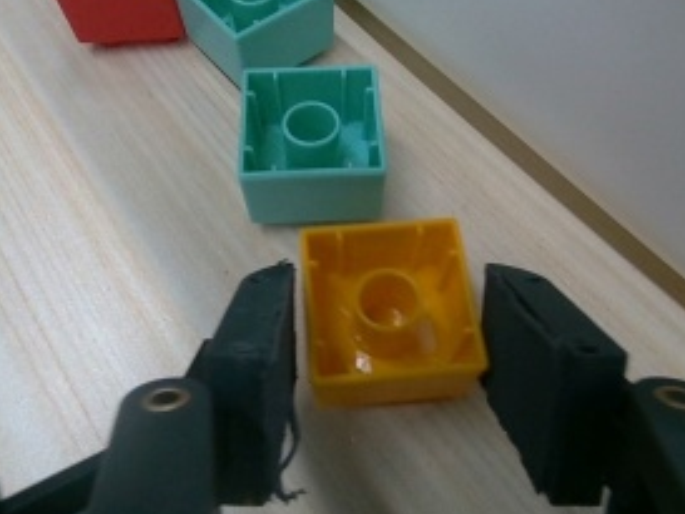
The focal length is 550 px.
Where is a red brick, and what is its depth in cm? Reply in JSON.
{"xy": [114, 3], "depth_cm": 14.8}
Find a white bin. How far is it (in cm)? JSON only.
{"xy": [668, 134], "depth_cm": 9.9}
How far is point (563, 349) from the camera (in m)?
0.071
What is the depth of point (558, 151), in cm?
12.5
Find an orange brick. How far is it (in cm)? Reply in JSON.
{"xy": [390, 304], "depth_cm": 9.7}
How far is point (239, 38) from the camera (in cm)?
13.4
